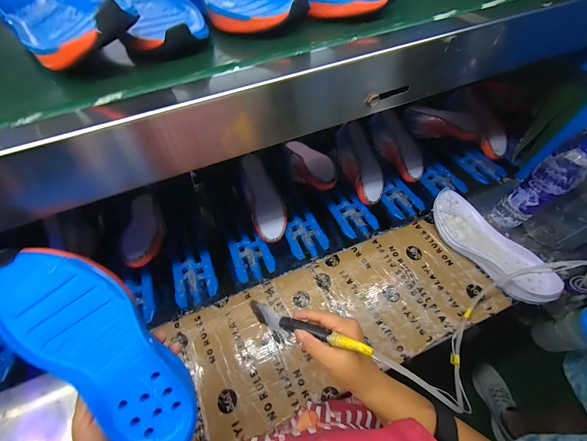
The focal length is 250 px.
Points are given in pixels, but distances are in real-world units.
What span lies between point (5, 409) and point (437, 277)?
851 millimetres

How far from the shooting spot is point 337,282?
0.53 m

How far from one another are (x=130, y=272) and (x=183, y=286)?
14.1cm

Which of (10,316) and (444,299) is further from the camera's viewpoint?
(444,299)

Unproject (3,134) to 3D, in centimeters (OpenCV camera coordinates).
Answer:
(-26.5, -7.9, 22.8)

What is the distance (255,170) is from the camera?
0.64 meters

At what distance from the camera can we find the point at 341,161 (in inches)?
28.76

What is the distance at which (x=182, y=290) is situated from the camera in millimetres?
575

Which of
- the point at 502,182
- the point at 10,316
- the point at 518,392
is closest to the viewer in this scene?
the point at 10,316

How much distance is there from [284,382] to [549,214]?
0.64 m

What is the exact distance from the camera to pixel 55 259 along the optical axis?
0.27 metres

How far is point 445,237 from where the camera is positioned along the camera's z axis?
0.56 metres

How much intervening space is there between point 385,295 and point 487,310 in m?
0.20

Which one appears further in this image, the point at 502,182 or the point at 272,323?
the point at 502,182

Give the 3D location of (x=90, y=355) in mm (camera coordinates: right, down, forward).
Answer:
(-218, 145, 268)

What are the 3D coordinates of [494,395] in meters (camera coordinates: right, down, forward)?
(0.840, 0.733, 1.044)

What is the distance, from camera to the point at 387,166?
2.452 ft

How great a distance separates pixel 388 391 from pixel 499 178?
0.70m

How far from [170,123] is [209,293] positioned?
0.39m

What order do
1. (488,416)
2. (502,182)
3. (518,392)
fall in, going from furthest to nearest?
(488,416)
(518,392)
(502,182)

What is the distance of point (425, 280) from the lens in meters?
0.53

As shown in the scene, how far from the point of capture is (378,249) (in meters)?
0.57

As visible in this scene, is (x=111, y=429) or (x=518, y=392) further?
(x=518, y=392)
